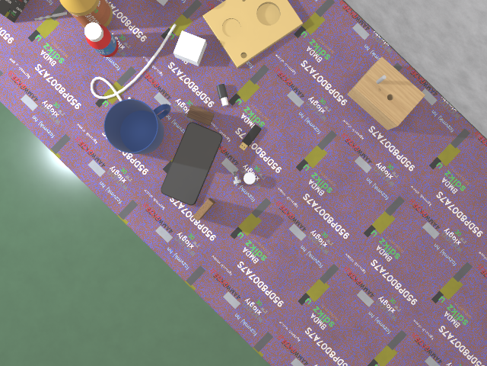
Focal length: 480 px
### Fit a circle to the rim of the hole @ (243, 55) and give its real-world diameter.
1.2 cm

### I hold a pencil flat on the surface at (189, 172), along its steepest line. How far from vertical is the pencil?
90 degrees

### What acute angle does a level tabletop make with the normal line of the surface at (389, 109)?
90 degrees

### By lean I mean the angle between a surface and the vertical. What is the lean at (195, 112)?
90 degrees

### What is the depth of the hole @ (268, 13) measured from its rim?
0.9 cm

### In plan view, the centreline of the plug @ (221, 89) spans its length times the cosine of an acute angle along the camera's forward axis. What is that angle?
15 degrees

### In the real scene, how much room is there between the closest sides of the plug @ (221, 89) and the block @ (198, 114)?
2.2 cm

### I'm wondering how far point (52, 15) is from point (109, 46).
14.5 cm

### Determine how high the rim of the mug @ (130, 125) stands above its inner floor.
8.9 cm

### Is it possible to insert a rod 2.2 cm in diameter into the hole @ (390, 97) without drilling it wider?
no

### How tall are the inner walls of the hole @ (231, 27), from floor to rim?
0.3 cm

